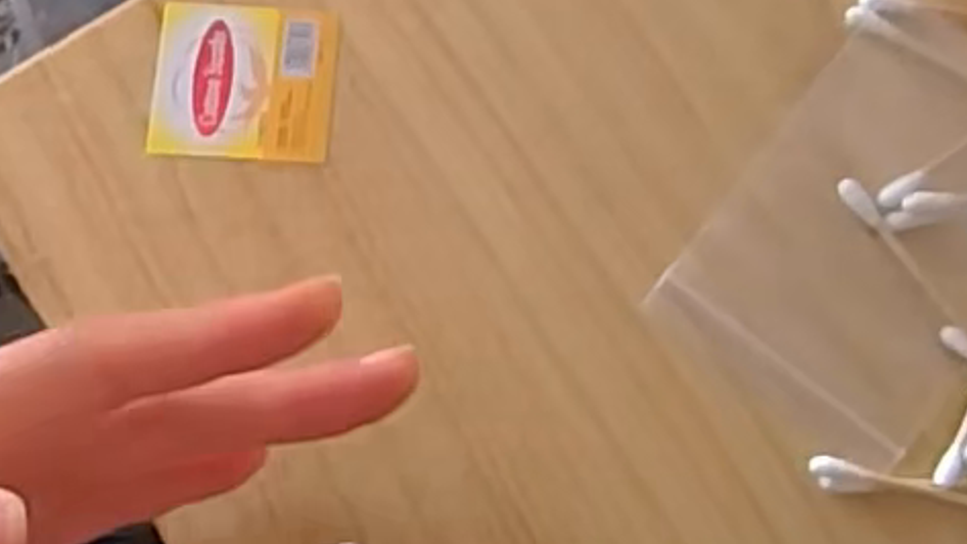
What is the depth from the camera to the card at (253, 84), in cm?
29.3
